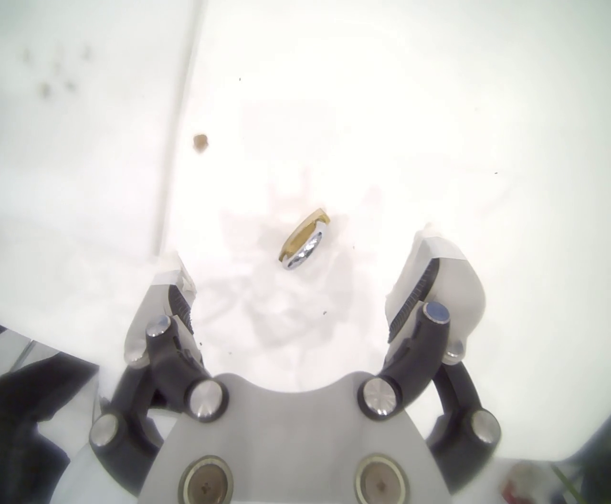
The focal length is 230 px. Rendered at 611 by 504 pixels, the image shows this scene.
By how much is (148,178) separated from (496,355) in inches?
14.21

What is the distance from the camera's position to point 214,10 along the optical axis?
0.15 meters

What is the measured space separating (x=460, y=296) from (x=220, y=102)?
0.19 m

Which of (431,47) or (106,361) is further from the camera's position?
(106,361)

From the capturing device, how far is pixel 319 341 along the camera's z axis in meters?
0.22

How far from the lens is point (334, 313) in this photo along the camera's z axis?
0.684 feet

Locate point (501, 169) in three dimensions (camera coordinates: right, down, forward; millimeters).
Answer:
(160, -59, 175)

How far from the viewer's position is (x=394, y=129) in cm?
16.9

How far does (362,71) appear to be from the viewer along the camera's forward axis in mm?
159

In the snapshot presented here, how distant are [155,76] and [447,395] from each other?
245 millimetres

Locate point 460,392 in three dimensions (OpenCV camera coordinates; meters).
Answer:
(0.052, 0.049, 0.071)

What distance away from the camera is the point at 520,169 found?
17.5 centimetres

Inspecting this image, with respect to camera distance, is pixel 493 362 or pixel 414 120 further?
pixel 493 362

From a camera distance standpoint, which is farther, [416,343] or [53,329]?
[53,329]

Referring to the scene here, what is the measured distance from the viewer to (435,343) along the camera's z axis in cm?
6.6

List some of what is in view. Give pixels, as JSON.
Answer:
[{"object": "small brass padlock", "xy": [303, 235]}]

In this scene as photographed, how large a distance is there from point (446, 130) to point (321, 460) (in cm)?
20.8

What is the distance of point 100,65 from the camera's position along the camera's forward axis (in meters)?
0.15
